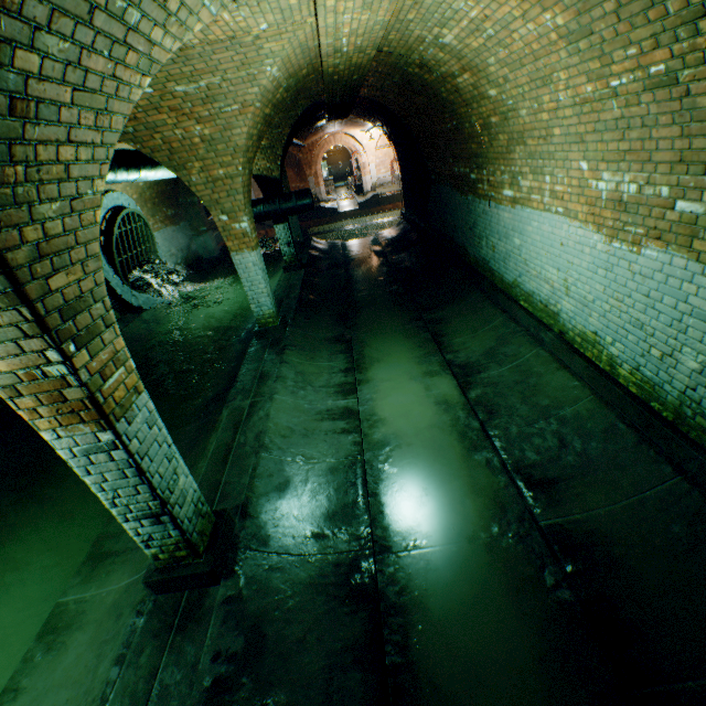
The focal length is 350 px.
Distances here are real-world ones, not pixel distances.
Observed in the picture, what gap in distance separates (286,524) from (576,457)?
3.28 meters

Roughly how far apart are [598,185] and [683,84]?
4.24ft

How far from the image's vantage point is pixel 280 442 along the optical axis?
4789mm

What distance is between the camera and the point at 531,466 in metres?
4.02

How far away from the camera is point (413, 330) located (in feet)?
25.3

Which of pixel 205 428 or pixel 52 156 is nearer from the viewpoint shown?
pixel 52 156

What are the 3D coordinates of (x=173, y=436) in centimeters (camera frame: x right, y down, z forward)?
(-291, 135, 574)

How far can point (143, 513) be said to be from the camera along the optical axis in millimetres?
2795

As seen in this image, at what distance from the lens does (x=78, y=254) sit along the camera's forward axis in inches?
84.7

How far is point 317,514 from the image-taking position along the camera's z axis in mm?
3939

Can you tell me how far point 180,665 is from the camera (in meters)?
2.67

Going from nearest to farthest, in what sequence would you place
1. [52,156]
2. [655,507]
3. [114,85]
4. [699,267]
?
[52,156] < [114,85] < [699,267] < [655,507]

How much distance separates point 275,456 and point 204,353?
504 centimetres

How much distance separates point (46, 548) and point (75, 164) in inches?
191

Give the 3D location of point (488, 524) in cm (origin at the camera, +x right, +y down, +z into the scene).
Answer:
(141, 178, 367)

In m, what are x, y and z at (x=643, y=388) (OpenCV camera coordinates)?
(3.10, 0.38, 3.76)

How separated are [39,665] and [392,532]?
3411mm

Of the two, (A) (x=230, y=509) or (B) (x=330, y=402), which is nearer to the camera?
(A) (x=230, y=509)

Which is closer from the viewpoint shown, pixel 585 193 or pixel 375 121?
pixel 585 193

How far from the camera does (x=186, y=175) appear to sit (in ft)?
19.0

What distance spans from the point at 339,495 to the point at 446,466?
1378mm

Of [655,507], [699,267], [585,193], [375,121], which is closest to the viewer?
[699,267]

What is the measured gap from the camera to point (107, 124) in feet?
7.00
